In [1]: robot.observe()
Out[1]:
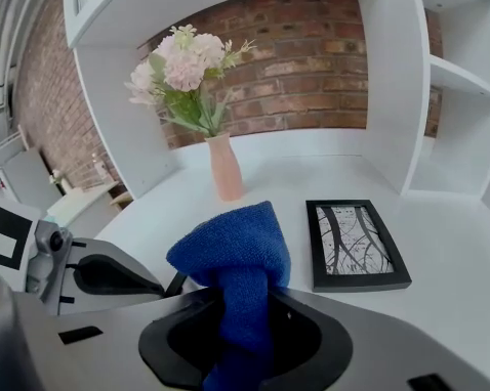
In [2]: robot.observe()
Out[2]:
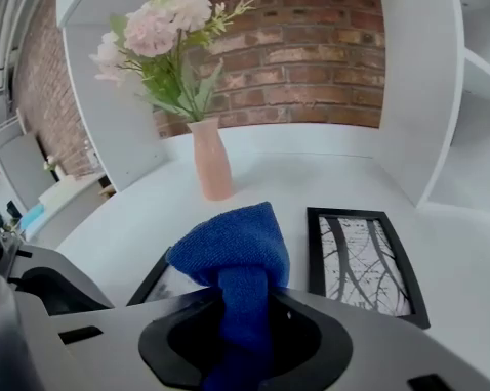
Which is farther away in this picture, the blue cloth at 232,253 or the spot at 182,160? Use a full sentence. Comparing the blue cloth at 232,253 with the spot at 182,160, the object at greater depth is the spot at 182,160.
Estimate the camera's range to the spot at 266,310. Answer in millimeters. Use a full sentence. The spot at 266,310 lies at roughly 76 mm from the camera.
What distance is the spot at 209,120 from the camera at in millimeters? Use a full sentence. Relative to the camera, the spot at 209,120 sits at a depth of 203 mm.
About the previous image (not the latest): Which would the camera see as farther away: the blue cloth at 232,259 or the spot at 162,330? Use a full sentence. Of the blue cloth at 232,259 and the spot at 162,330, the more remote from the camera is the blue cloth at 232,259.
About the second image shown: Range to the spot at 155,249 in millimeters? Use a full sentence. The spot at 155,249 has a depth from the camera of 186 mm.
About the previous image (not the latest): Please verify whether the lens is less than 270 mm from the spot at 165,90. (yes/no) yes
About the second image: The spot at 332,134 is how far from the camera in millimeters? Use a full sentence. The camera sees the spot at 332,134 at a depth of 363 mm.
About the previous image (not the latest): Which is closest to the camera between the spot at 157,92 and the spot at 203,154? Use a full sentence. In the comparison between the spot at 157,92 and the spot at 203,154, the closer to the camera is the spot at 157,92.
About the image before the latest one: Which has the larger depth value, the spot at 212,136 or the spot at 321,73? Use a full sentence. Comparing the spot at 212,136 with the spot at 321,73, the object at greater depth is the spot at 321,73.
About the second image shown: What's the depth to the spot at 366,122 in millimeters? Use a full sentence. From the lens, the spot at 366,122 is about 375 mm away.
